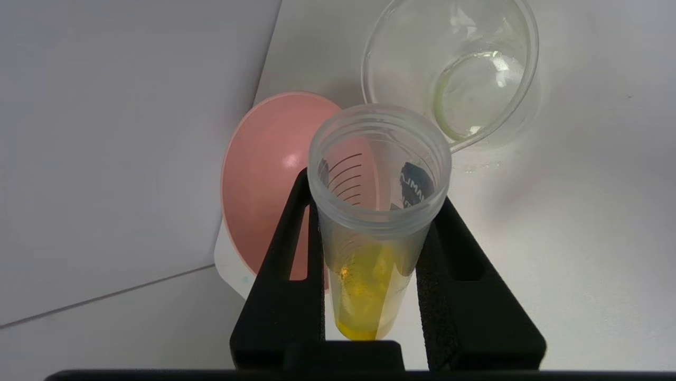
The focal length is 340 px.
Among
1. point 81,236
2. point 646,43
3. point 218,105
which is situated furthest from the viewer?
point 218,105

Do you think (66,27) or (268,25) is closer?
(66,27)

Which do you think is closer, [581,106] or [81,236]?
[581,106]

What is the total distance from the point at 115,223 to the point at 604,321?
0.38 meters

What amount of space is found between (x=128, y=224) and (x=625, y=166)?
384 millimetres

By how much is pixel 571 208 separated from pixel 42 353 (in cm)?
43.5

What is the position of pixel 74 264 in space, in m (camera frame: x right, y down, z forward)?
(-0.219, 0.064, 0.283)

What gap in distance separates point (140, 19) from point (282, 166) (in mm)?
154

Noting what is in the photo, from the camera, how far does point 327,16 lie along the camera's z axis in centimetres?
31.5

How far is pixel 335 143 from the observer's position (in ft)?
0.36

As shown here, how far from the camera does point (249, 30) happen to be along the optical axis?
1.068 ft

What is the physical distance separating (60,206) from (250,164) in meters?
0.15

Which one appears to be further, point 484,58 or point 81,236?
point 81,236

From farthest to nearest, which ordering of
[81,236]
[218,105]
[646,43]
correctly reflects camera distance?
[218,105] → [81,236] → [646,43]

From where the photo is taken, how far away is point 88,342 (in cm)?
32.4

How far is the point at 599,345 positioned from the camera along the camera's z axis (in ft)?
0.72

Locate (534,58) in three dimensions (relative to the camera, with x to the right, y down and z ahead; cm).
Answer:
(13.6, -8.8, 23.0)

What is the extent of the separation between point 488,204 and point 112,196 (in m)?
0.30

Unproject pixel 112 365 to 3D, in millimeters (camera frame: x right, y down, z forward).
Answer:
(-237, 189, 359)

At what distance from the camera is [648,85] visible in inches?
7.87

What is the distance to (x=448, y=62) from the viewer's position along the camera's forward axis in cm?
25.9

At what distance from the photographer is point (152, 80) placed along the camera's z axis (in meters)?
0.27

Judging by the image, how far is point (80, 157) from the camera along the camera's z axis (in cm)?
25.4
